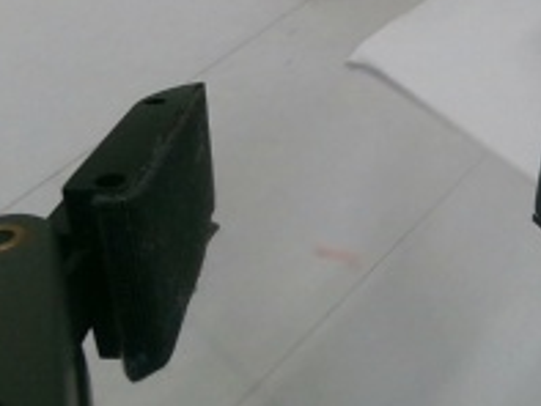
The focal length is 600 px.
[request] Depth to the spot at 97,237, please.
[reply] ~7.9 cm
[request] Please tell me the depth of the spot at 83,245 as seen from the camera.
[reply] ~8.1 cm
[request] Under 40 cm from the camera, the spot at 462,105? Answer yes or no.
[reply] yes
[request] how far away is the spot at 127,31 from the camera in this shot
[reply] ~22.0 cm
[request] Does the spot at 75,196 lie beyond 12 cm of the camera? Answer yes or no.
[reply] no
